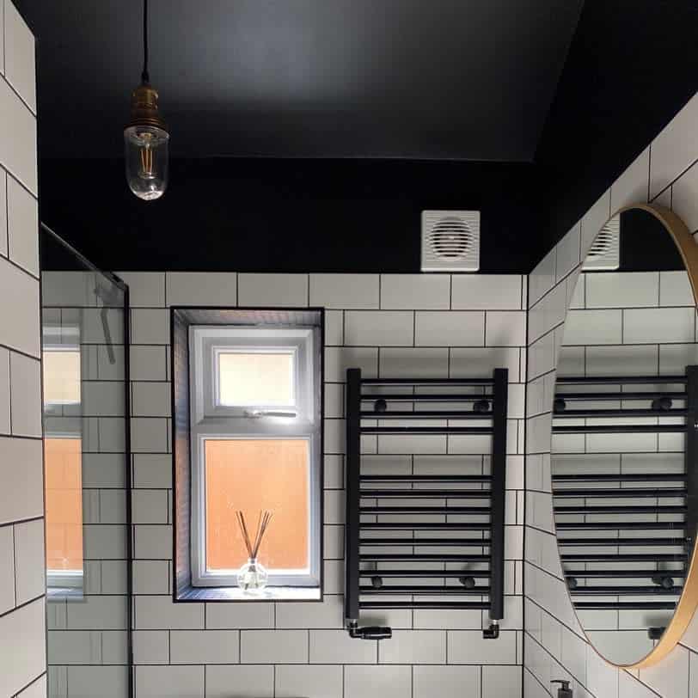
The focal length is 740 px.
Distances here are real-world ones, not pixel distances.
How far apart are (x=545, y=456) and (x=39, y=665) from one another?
1.35 m

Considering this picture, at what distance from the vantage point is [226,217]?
234 cm

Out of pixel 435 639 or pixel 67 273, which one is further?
pixel 435 639

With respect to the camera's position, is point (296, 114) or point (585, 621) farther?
point (296, 114)

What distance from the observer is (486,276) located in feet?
7.73

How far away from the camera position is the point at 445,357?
7.72ft

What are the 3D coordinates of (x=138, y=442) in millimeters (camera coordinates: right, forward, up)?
(-659, 2326, -293)

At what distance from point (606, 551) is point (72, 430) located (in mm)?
1210

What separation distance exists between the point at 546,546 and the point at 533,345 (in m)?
0.59

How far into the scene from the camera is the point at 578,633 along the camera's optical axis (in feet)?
5.82

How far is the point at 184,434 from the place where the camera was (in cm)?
249

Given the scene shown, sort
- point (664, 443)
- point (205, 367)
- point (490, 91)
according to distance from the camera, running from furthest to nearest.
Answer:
1. point (205, 367)
2. point (490, 91)
3. point (664, 443)

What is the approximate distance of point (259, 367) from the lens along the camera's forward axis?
8.64 feet

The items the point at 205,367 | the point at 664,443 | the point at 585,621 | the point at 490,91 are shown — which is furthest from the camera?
the point at 205,367

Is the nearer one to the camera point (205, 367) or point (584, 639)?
point (584, 639)

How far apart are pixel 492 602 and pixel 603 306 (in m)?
1.14

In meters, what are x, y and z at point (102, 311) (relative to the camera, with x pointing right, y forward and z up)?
(-0.68, 2.05, 0.10)

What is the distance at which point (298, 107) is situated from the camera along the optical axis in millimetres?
2178

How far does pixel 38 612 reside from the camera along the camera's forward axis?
54.4 inches

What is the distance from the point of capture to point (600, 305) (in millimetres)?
1528

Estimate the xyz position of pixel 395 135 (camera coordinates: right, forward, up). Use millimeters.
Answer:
(144, 2285, 658)

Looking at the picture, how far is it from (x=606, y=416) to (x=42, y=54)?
170 cm

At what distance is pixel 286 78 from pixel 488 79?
571mm
